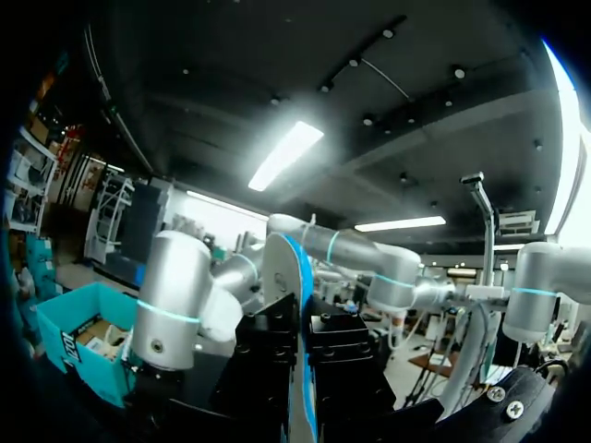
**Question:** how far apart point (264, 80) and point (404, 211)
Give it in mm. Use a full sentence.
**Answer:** The 3D distance between point (264, 80) and point (404, 211) comes to 3634 mm.

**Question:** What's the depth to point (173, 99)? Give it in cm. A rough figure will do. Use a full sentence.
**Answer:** From the viewpoint of this photo, point (173, 99) is 204 cm away.

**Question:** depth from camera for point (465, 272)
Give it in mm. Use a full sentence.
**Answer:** Point (465, 272) appears at a camera distance of 3985 mm.

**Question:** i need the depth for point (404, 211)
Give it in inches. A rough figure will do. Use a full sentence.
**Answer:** The camera sees point (404, 211) at a depth of 151 in.

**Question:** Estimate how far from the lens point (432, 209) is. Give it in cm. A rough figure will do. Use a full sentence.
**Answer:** The distance between the lens and point (432, 209) is 343 cm.

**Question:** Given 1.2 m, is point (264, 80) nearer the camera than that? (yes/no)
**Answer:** no

